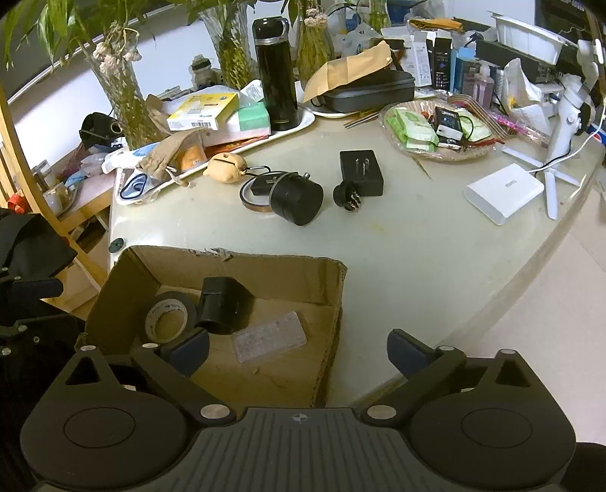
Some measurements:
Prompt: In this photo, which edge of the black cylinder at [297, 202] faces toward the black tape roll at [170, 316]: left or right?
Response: left

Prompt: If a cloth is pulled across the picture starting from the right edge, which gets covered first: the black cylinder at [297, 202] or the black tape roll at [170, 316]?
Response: the black cylinder

